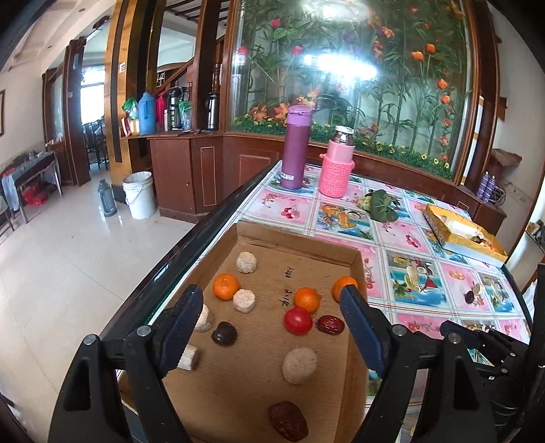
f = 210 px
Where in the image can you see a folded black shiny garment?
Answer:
There isn't a folded black shiny garment in this view.
Give a pixel on a dark fruit, and its distance along the optical axis in cm.
Answer:
column 224, row 334, 19 centimetres
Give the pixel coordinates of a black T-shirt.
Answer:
I can't find the black T-shirt in this picture.
Find a purple flask. Give the pixel, then the depth in cm.
Answer:
column 296, row 150, 51 centimetres
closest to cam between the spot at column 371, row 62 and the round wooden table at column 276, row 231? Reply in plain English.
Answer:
I don't see any round wooden table in this image.
Judging by depth only, is the spot at column 97, row 188 nearer to the viewer than the red tomato at column 297, row 320? Return a boolean.
Answer:
false
From the camera's point of view, is the spot at column 442, row 284 or the spot at column 147, row 234 farther away? Reply in plain English.
Answer:
The spot at column 147, row 234 is farther.
Are the camera and the spot at column 184, row 163 less than 200 centimetres apart? Return a boolean.
Answer:
true
